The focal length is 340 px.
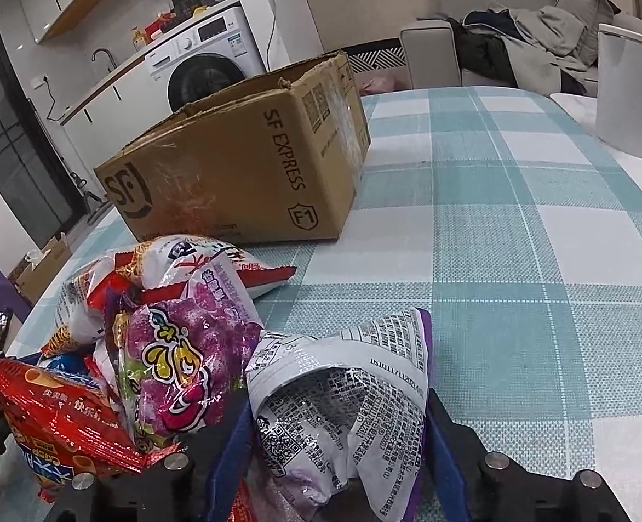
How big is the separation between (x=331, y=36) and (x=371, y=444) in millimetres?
2327

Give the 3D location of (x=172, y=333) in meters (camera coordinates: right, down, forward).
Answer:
(-0.070, 0.032, 0.145)

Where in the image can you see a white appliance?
(632, 88)

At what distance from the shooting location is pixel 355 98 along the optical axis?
0.28 m

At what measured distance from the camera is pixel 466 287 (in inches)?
6.63

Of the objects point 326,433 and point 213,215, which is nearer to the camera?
point 326,433

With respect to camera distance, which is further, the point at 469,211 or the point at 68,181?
the point at 68,181

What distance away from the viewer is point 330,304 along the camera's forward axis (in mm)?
188

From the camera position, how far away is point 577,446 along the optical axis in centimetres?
8.9

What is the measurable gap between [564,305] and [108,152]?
9.852 ft

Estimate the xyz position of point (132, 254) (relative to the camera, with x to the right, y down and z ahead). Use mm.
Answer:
(-128, -9, 204)

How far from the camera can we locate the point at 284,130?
0.18m

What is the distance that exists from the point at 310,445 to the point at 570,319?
138 mm

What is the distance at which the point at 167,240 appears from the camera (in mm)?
192

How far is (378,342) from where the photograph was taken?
0.11 metres

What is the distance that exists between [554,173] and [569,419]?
215 millimetres

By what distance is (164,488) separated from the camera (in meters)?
0.06

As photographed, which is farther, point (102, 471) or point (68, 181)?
point (68, 181)

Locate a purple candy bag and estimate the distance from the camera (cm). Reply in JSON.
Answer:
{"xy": [188, 368], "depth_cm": 13.8}
